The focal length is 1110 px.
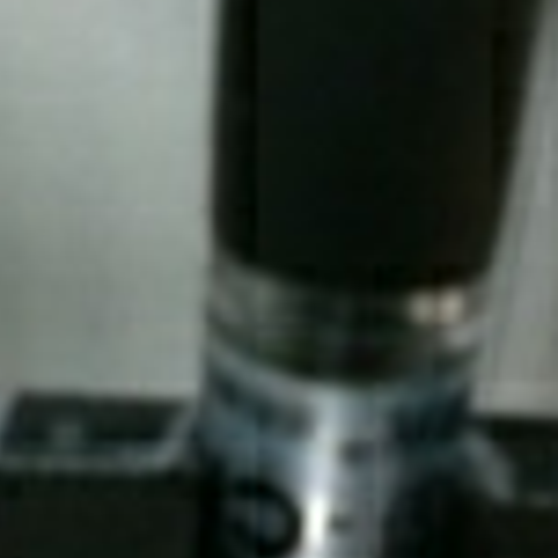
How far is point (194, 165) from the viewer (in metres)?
0.09

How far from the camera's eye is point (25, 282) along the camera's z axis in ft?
0.29

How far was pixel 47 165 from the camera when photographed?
3.36 inches

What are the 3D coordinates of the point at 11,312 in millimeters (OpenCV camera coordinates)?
(-22, 3, 90)

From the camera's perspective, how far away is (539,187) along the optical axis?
0.08 metres

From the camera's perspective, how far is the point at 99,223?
0.285 feet

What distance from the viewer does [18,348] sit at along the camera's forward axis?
0.300ft

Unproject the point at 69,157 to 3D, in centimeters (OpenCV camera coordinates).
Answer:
(-1.6, -0.9, 8.5)

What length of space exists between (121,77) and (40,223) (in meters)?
0.01

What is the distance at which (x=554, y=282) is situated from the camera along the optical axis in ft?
0.25

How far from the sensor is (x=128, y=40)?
0.267 ft

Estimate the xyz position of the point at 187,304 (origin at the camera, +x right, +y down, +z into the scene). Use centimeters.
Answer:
(-0.7, 0.2, 8.9)

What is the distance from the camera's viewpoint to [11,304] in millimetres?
90
